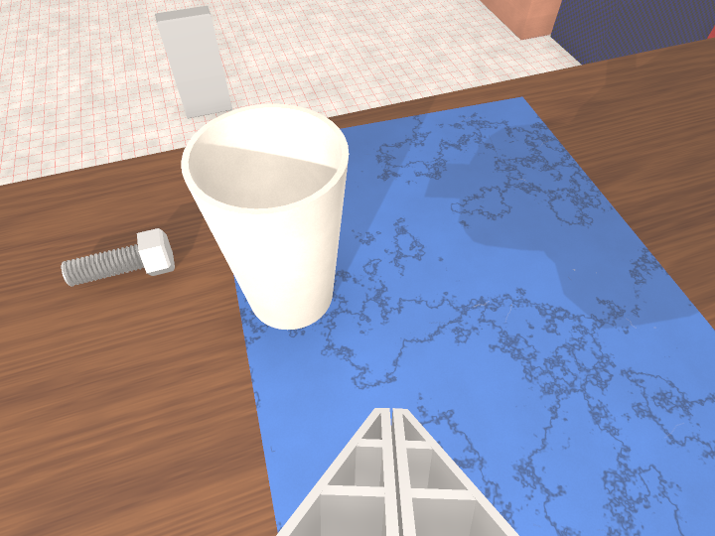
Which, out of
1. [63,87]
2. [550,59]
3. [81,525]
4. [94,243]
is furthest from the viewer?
[550,59]

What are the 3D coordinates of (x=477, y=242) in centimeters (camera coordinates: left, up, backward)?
(-7.9, 1.7, -32.4)

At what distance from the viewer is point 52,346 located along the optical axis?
27.7 cm

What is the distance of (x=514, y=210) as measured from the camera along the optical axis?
342 millimetres

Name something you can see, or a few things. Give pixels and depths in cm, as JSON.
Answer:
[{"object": "bolt", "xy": [123, 260], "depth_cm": 29.2}, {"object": "cup", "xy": [268, 176], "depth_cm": 26.0}]

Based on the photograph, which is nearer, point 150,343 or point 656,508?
point 656,508

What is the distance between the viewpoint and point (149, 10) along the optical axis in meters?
2.03

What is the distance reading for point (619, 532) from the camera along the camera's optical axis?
223mm

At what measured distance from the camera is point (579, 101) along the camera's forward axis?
419 millimetres

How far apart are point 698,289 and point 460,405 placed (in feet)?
0.57

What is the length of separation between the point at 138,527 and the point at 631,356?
266 millimetres

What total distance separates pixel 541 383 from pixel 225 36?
200.5 cm

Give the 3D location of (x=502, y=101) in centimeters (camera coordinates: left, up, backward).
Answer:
(-12.3, 14.1, -41.7)

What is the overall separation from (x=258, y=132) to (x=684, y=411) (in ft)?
0.85

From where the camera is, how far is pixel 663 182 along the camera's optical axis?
360 millimetres

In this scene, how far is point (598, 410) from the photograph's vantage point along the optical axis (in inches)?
10.11

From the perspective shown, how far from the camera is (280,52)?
184.9 centimetres
